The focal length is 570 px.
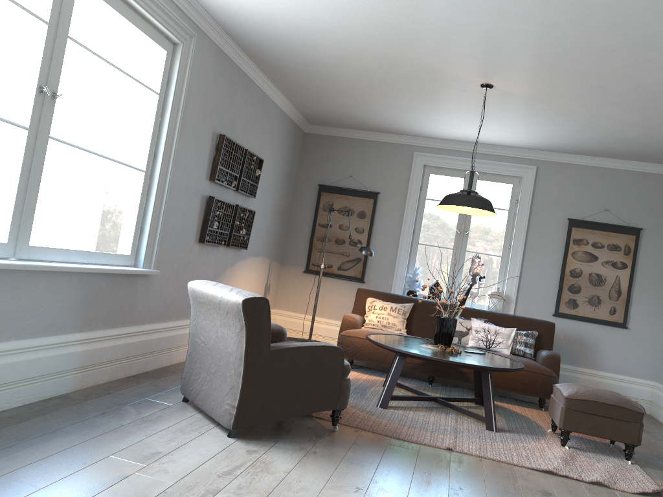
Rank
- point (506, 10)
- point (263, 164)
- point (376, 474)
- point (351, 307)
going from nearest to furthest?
1. point (376, 474)
2. point (506, 10)
3. point (263, 164)
4. point (351, 307)

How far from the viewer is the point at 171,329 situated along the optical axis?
183 inches

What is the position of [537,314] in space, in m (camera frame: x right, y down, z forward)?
(2.37, 0.80, 6.61)

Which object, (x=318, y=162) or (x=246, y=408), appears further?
(x=318, y=162)

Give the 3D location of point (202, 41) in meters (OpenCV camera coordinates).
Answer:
(-1.00, -1.59, 4.48)

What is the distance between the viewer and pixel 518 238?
6.70 meters

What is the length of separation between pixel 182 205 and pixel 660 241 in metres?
5.19

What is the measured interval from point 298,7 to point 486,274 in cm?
405

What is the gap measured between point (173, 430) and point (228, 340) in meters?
0.56

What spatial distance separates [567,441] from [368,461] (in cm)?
176

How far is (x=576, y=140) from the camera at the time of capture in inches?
236

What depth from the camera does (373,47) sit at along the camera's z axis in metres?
4.44

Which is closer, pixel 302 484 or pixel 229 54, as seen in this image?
pixel 302 484

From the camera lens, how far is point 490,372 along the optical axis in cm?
436

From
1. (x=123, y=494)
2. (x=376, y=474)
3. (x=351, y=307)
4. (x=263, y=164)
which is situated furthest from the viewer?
(x=351, y=307)

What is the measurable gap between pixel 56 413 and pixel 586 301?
5529 mm

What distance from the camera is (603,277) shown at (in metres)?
6.45

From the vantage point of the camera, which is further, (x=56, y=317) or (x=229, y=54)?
(x=229, y=54)

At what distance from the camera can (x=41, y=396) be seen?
3.24 m

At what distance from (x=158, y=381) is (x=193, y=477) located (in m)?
1.69

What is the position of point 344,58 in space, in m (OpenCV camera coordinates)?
(0.11, -1.55, 4.78)

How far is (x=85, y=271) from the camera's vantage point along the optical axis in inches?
134

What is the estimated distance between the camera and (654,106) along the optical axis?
467 cm
